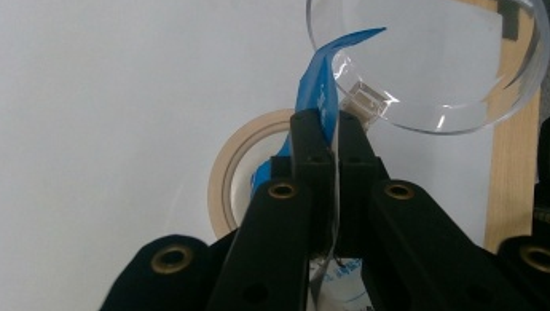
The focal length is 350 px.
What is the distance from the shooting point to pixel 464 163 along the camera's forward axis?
260 mm

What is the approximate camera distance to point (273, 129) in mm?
161

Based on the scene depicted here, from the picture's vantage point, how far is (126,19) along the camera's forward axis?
0.885 ft

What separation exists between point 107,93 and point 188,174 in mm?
85

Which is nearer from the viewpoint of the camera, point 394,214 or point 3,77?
point 394,214

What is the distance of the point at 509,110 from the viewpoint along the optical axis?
4.13 inches

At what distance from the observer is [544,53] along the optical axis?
0.281ft

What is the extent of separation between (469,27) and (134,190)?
29.9 centimetres

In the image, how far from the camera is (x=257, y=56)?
269mm

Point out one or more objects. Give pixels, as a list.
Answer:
- blue top strip (318, 83)
- clear plastic bowl (437, 42)

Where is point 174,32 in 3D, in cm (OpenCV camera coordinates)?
(-7.7, -9.5, 26.9)

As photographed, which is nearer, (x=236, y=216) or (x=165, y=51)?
(x=236, y=216)

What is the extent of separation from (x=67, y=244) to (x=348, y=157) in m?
0.219

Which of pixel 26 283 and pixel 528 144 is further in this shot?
pixel 528 144

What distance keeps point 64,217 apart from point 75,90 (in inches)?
3.55

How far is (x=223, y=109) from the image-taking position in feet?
0.848

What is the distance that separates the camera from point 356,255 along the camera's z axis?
8.8cm

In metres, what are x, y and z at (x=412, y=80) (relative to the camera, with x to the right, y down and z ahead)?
(0.111, -0.061, 0.272)
